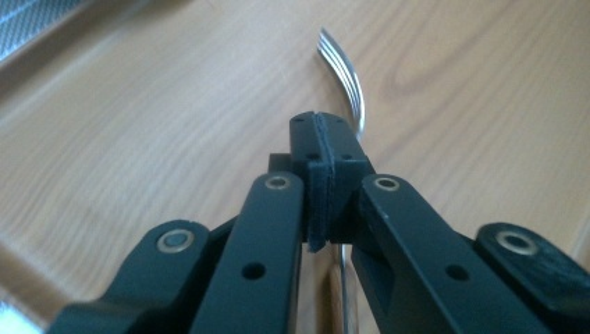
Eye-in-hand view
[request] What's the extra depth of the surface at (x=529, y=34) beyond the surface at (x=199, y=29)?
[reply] The surface at (x=529, y=34) sits 4.4 centimetres further back.
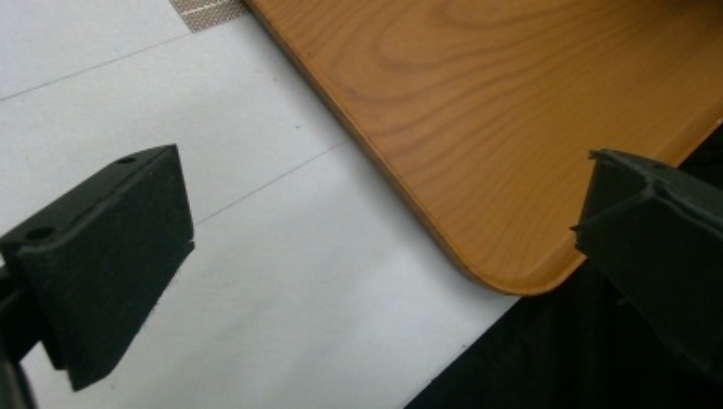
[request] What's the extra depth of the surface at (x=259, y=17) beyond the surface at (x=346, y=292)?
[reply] The surface at (x=259, y=17) sits 4.1 centimetres further back.
